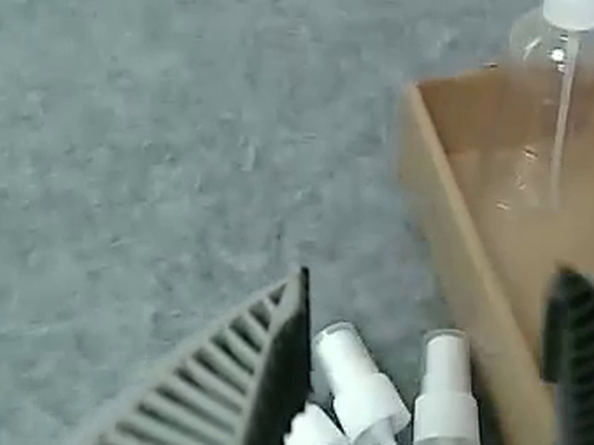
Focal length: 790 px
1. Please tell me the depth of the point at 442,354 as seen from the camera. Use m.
0.302 m
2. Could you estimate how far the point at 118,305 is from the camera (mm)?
360 mm
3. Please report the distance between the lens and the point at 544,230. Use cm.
37.9 cm
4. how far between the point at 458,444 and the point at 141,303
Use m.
0.154 m
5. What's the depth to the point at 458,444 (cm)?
27.8 cm
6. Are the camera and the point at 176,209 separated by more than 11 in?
yes
